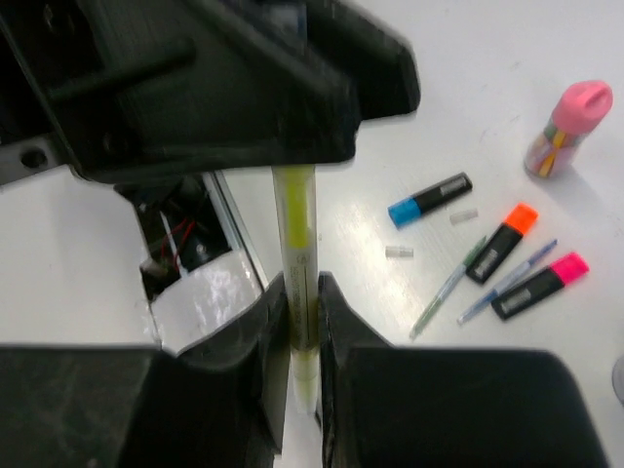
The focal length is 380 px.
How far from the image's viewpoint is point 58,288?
1.782ft

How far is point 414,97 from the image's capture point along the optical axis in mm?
72

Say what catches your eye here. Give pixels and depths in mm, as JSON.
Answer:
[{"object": "pink-topped tube", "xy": [565, 128], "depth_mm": 369}, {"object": "orange cap", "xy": [522, 217], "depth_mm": 432}, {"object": "pink cap", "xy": [569, 267], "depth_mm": 403}, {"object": "blue cap", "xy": [404, 212], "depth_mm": 465}]

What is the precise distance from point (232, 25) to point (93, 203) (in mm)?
615

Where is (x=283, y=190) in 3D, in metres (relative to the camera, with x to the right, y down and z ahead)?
(-0.009, -0.010, 0.095)

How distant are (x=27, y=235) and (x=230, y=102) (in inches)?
26.51

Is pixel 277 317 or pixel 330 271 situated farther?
pixel 330 271

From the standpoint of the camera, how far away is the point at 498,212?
0.454m

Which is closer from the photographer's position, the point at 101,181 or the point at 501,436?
the point at 501,436

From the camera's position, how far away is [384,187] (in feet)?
1.625

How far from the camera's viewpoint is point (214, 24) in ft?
0.227

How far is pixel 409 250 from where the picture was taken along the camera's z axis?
46.0 cm

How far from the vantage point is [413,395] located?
0.102 ft

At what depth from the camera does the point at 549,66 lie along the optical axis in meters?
0.508

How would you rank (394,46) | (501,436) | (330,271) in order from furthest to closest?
(330,271), (394,46), (501,436)

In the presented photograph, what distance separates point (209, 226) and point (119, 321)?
172 mm

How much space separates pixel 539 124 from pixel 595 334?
0.260 meters

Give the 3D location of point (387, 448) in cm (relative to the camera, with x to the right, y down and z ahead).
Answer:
(0.5, 1.7, 2.9)
